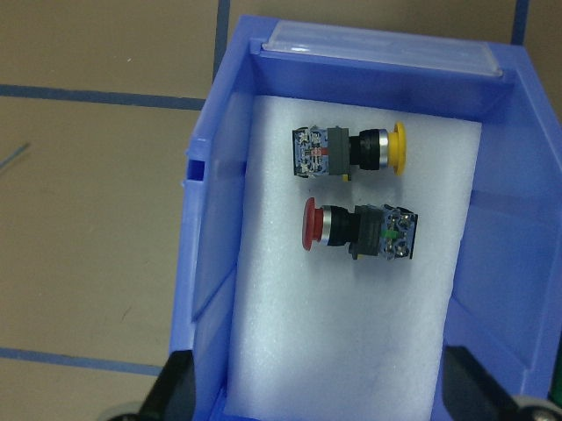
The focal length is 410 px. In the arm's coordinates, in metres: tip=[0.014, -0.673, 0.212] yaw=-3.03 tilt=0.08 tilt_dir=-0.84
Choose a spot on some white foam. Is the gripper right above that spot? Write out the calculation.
White foam: pixel (336, 339)
Where the gripper would land: (310, 274)
Error right in the picture ≈ 0.021 m
Error up in the picture ≈ -0.054 m
Picture right, in the arm's axes = (cos(yaw), sin(yaw)) = (cos(-3.03), sin(-3.03)) = (-0.994, -0.111)
Picture up, in the arm's axes = (-sin(yaw), cos(yaw)) = (0.111, -0.994)
Move = error right × picture right + error up × picture up = 0.021 × (-0.994, -0.111) + (-0.054) × (0.111, -0.994) = (-0.027, 0.051) m
Goal = tip + move = (0.014, -0.673) + (-0.027, 0.051) = (-0.013, -0.622) m
Length of the move = √((-0.027)² + 0.051²) = 0.058 m
Lined up (within 0.02 m)? 0.058 ≥ 0.02, so no
